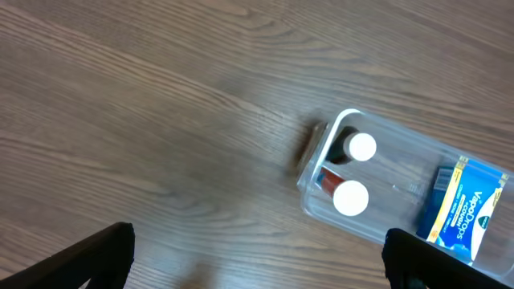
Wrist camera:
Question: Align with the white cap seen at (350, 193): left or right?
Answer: right

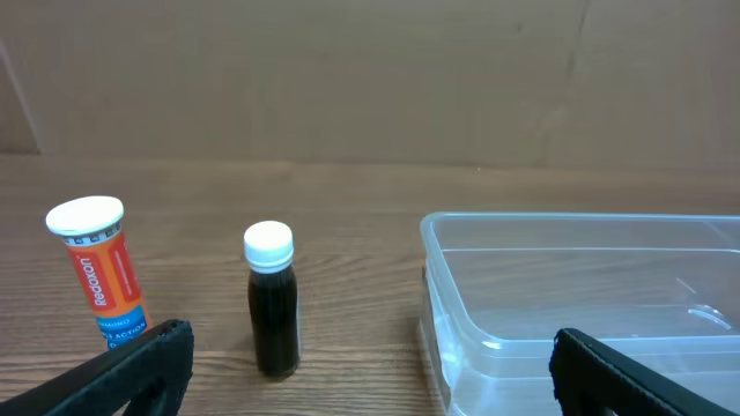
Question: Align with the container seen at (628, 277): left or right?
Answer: right

